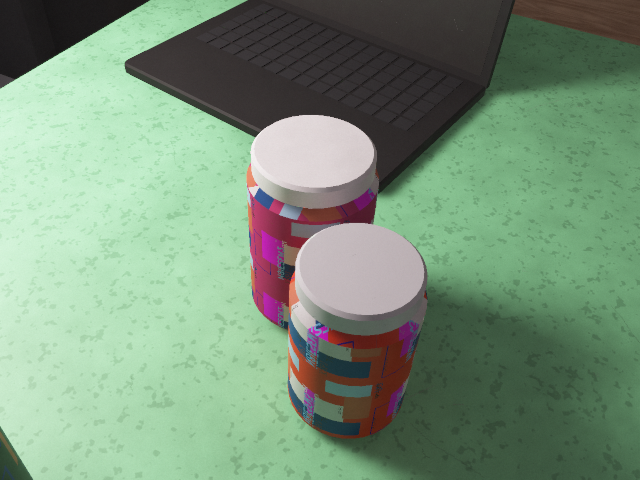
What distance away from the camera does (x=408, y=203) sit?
1.721ft

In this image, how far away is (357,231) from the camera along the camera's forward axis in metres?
0.33

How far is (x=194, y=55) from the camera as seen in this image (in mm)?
656

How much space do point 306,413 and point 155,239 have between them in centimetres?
19.3

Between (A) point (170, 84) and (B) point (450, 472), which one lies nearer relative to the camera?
(B) point (450, 472)

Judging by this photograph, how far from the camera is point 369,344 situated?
30.5 centimetres

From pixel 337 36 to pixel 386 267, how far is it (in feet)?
1.47

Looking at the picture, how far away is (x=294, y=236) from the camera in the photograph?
0.36 m

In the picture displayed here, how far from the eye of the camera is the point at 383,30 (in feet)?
2.22

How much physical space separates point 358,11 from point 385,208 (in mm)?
274

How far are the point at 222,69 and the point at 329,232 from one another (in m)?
0.36

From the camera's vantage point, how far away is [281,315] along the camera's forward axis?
16.25 inches

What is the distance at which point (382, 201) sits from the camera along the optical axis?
0.53 metres

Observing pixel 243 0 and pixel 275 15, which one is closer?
pixel 275 15

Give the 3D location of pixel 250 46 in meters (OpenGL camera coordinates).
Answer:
(-0.074, 0.205, -0.674)

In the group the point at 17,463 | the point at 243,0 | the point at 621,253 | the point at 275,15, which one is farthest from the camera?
the point at 243,0

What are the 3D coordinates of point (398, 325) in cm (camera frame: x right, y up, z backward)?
(3.8, -4.1, -30.5)
